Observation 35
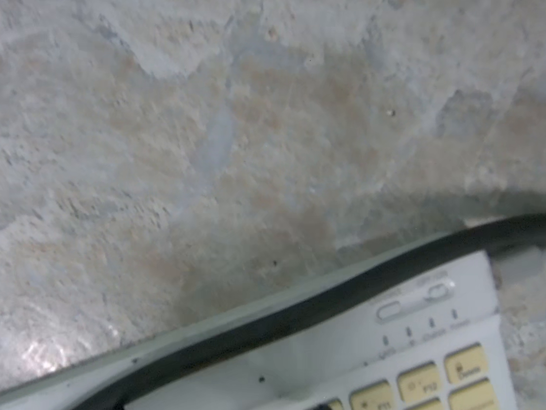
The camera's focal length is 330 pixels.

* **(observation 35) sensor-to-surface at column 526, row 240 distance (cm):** 12.7
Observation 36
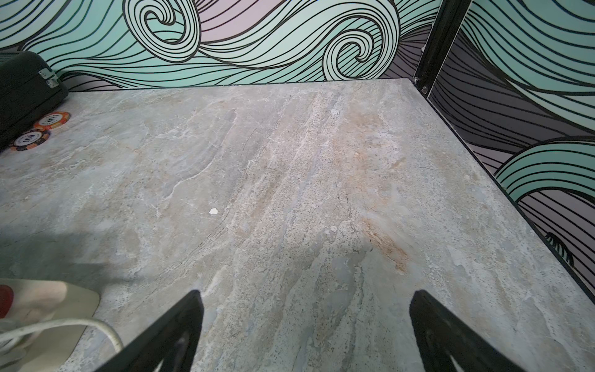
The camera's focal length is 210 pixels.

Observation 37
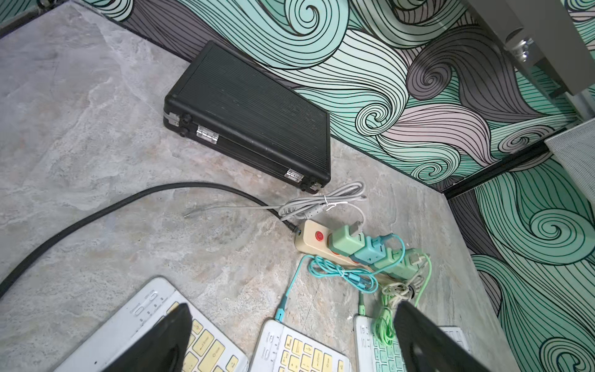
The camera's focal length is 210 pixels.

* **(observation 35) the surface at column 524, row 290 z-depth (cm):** 13.1
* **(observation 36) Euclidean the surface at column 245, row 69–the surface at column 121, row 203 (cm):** 30.9
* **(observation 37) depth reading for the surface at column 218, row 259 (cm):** 29.3
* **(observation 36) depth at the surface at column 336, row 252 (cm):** 19.6
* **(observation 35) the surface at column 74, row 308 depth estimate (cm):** 9.5
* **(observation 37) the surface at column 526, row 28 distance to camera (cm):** 29.6
